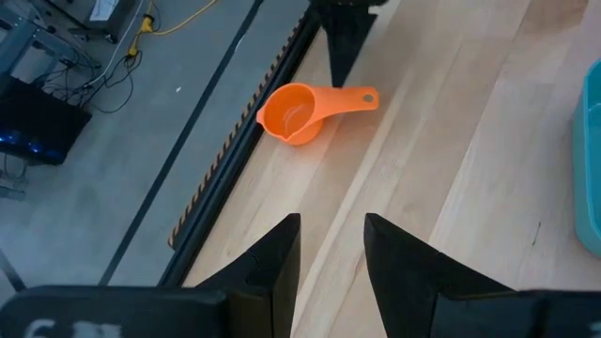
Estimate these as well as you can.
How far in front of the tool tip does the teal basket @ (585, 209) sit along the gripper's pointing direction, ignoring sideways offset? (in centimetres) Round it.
9 cm
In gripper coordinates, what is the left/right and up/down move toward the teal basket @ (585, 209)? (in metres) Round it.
0.18 m to the right / 0.04 m down
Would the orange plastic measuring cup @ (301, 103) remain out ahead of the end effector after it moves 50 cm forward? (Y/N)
N
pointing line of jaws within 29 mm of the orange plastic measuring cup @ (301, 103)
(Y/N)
Y
